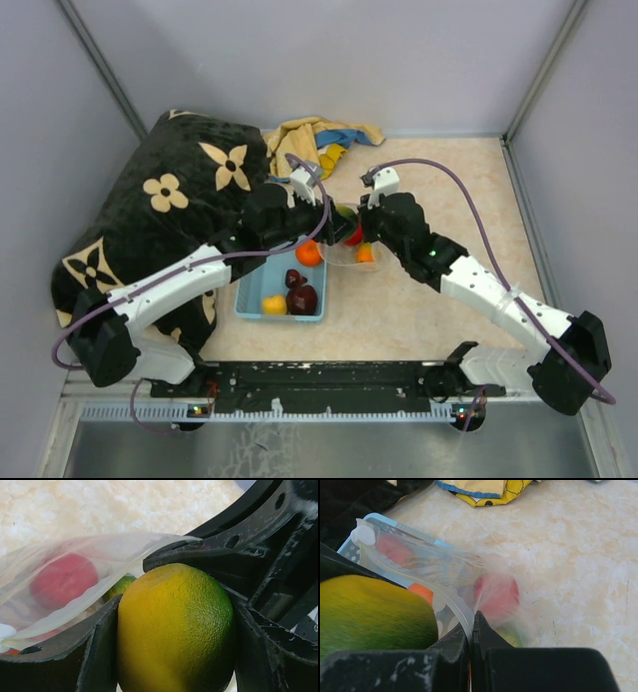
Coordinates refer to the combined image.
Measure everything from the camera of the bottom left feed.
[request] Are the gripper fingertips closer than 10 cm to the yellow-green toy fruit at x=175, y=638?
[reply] Yes.
